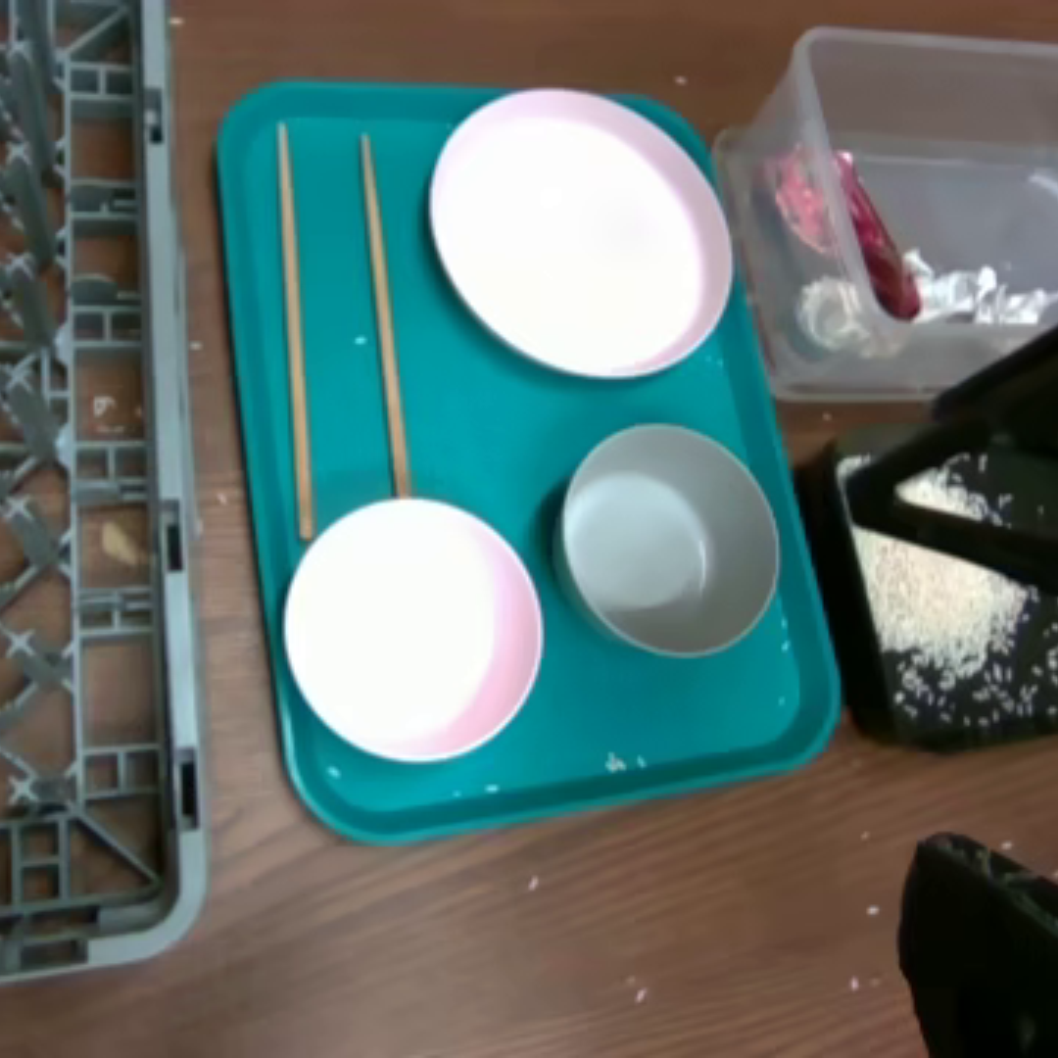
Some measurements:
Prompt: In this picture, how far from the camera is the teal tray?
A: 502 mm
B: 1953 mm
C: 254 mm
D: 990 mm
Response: A

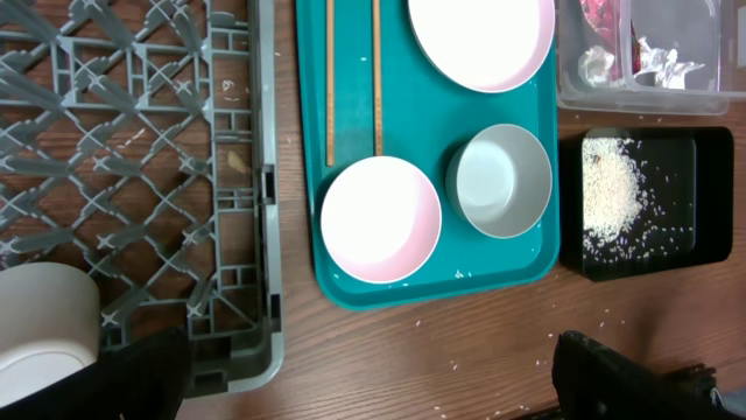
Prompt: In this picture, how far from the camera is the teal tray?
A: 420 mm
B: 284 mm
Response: A

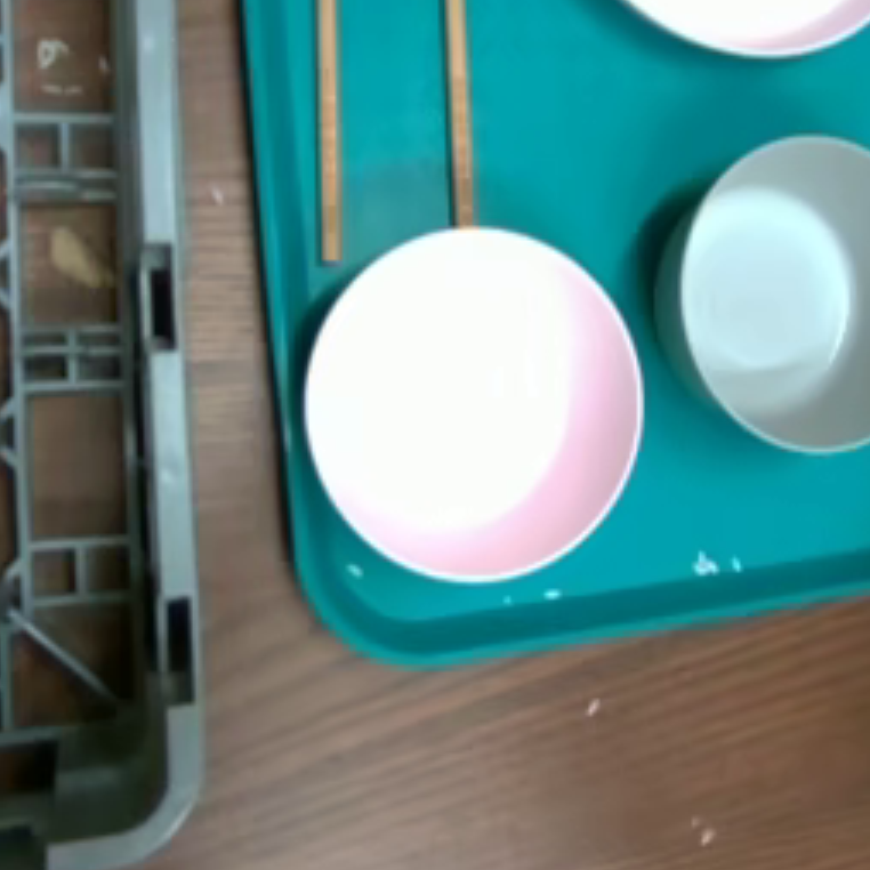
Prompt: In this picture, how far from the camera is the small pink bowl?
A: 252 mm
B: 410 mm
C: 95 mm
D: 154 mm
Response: B

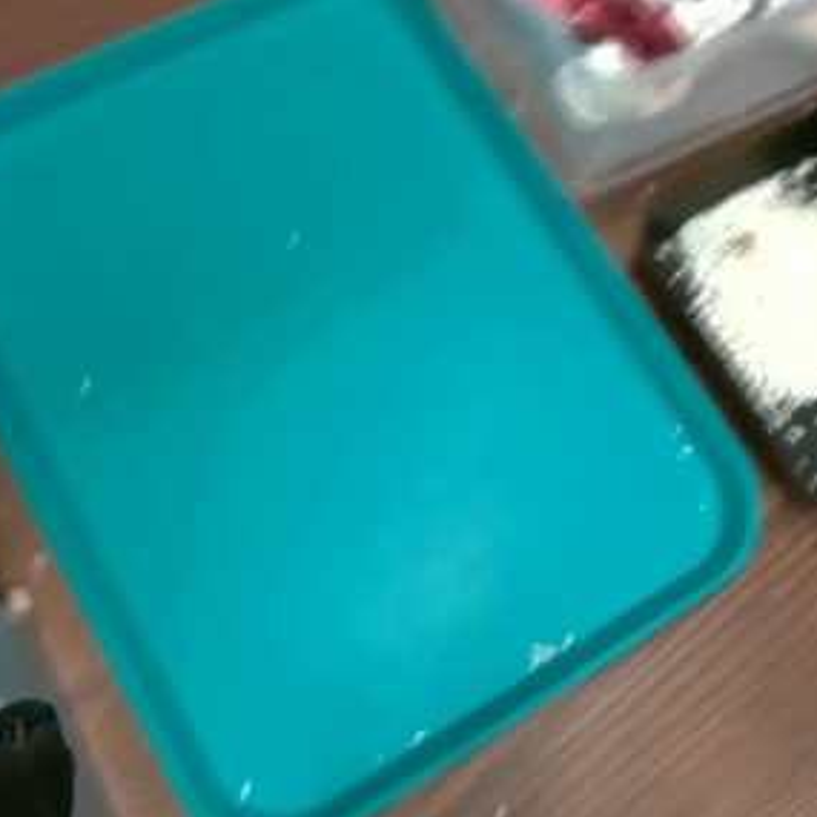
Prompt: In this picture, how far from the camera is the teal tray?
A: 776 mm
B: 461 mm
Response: B

